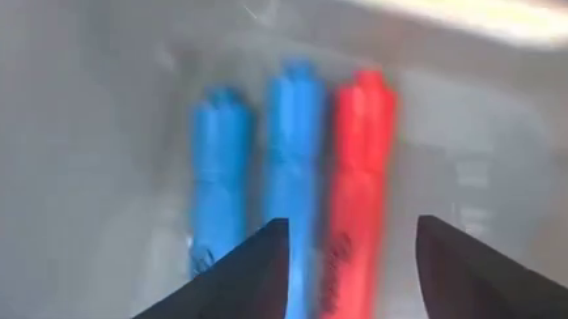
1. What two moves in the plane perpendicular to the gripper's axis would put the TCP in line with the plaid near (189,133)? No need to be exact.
no plaid in view
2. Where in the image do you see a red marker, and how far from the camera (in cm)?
(356,171), 12 centimeters
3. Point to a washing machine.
not in frame
